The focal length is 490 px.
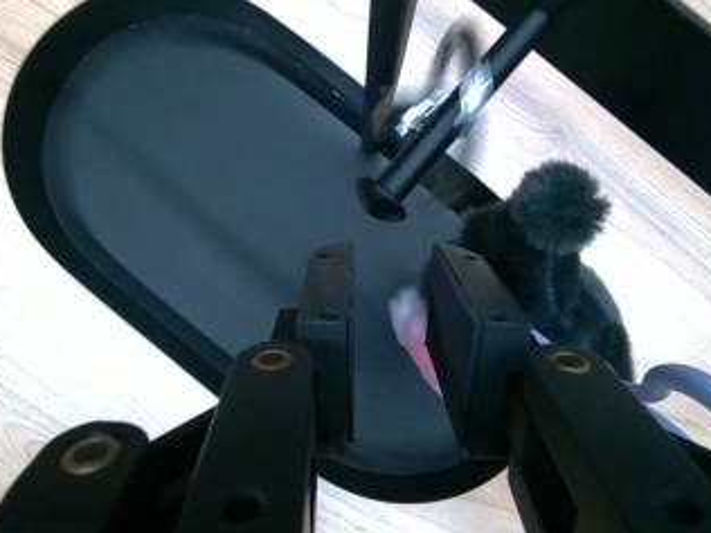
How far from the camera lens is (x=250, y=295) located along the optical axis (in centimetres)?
25.2

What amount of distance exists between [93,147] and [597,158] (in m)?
0.27

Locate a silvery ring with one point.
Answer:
[412, 118]

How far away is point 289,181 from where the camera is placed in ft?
0.83

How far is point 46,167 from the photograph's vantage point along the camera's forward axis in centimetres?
25.3

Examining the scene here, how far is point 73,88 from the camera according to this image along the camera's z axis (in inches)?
9.96

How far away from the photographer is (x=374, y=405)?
25.2 cm

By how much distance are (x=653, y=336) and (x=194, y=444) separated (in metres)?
0.26

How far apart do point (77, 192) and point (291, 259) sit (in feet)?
0.39

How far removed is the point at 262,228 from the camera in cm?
25.3

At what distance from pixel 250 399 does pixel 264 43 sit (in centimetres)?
23.6

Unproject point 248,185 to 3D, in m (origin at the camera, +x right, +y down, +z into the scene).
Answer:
(-0.056, -0.042, 0.254)

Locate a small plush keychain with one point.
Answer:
(554, 268)

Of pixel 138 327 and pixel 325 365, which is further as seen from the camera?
pixel 138 327

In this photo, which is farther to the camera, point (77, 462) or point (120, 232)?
point (120, 232)

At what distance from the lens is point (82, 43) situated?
242 mm

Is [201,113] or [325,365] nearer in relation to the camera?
[325,365]

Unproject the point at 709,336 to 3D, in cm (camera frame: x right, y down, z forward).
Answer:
(18.7, 3.7, 25.7)

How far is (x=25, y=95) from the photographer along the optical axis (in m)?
0.23
